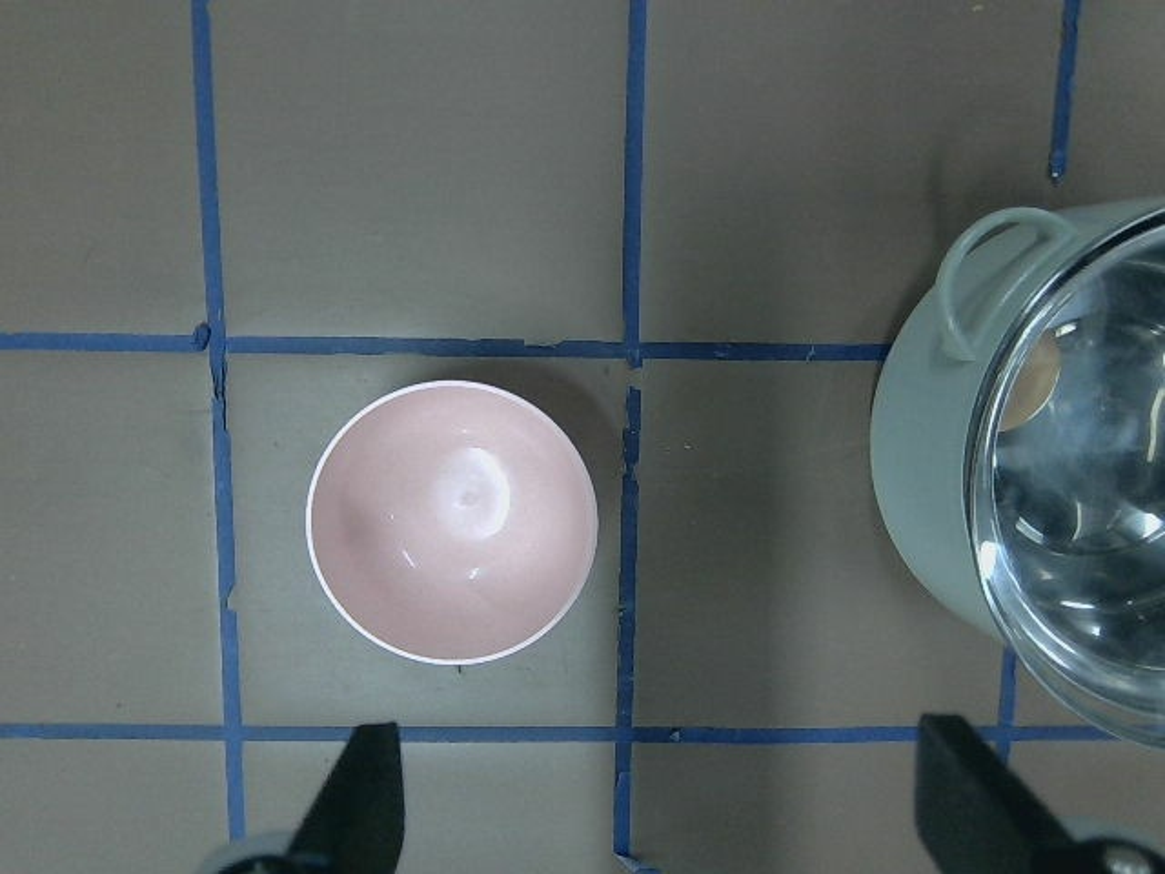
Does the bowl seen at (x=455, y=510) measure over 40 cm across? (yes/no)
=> No.
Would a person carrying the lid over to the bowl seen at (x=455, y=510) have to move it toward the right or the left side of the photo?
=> Left.
